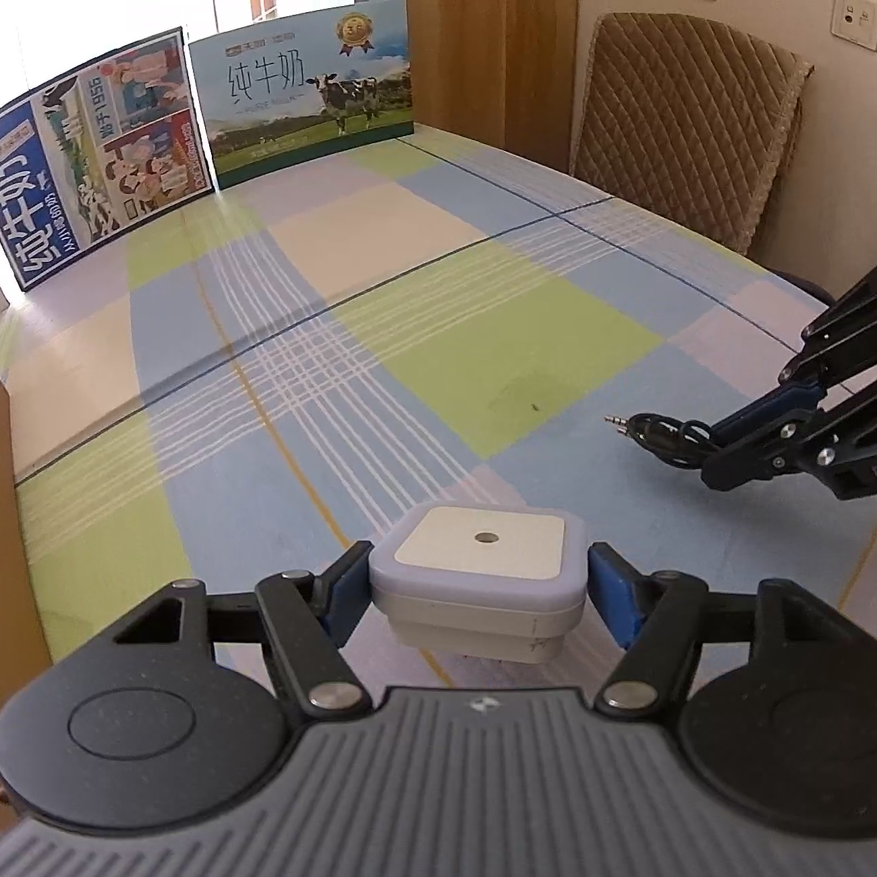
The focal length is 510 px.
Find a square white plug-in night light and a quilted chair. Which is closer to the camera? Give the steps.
Square white plug-in night light: pixel (480, 573), depth: about 12.2 cm
Quilted chair: pixel (689, 128), depth: about 70.3 cm
Comparison: 12.2 < 70.3
Closer to the camera: square white plug-in night light
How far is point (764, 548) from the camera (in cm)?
20.2
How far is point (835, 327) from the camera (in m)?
0.179
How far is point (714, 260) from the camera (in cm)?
37.5
